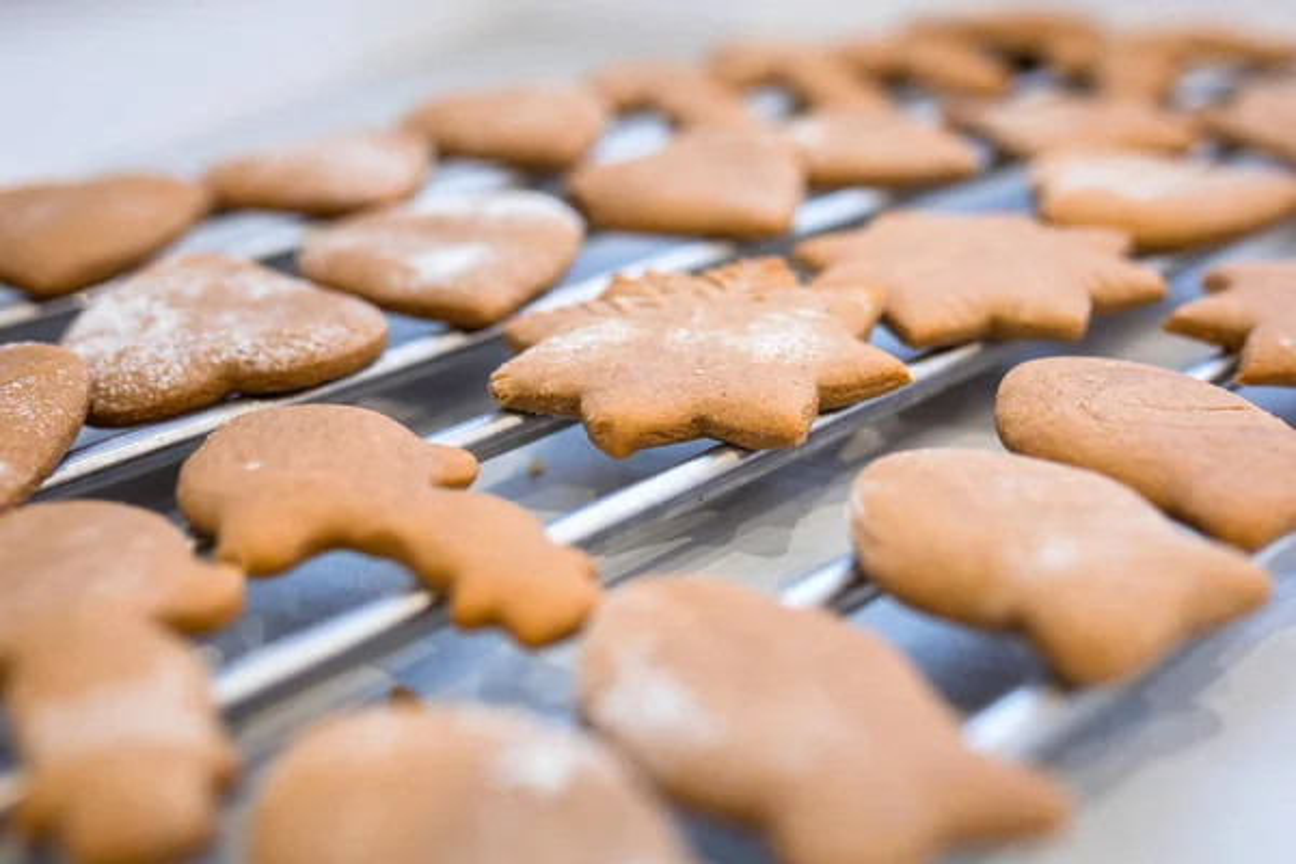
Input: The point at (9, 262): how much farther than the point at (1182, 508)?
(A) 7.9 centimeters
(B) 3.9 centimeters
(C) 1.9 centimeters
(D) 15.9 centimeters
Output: A
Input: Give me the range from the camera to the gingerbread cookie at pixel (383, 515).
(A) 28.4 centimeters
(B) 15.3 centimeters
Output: A
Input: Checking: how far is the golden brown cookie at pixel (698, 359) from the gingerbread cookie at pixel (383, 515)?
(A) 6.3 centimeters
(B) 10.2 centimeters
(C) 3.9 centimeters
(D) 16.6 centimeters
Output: A
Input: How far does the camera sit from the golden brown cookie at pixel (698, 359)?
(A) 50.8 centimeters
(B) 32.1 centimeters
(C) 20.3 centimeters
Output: B
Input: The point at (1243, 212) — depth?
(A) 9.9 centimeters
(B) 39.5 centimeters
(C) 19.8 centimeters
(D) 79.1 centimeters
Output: B
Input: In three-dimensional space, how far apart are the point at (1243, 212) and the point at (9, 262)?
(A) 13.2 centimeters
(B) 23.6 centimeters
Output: B
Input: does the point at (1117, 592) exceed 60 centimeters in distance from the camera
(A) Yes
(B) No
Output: B
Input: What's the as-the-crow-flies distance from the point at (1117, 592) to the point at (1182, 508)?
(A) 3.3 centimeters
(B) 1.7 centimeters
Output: A
